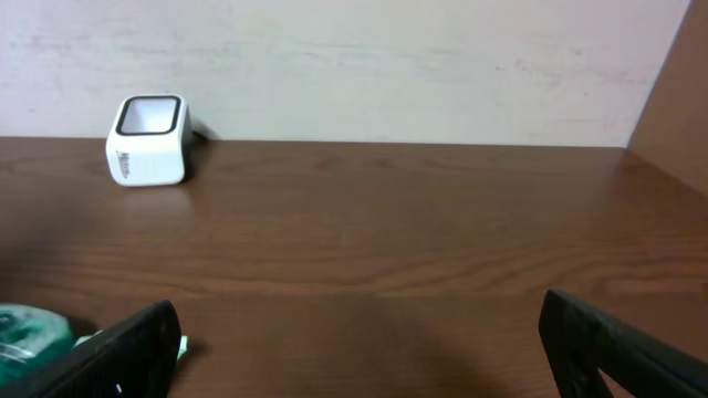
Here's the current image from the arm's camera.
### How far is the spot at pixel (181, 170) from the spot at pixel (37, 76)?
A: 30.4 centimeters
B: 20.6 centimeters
A: 30.4 centimeters

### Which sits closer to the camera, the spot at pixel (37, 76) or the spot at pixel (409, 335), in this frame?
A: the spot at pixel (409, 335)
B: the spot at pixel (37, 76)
A: the spot at pixel (409, 335)

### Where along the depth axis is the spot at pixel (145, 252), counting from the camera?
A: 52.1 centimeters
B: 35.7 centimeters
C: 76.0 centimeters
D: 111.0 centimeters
B: 35.7 centimeters

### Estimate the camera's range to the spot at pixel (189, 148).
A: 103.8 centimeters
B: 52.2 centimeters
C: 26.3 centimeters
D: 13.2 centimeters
B: 52.2 centimeters

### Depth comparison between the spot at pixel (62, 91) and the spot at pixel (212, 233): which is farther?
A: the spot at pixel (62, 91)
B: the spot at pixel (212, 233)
A: the spot at pixel (62, 91)

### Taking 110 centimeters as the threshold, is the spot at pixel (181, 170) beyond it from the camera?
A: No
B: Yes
A: No

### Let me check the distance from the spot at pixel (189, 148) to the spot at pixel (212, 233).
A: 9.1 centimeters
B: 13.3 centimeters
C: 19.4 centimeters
C: 19.4 centimeters

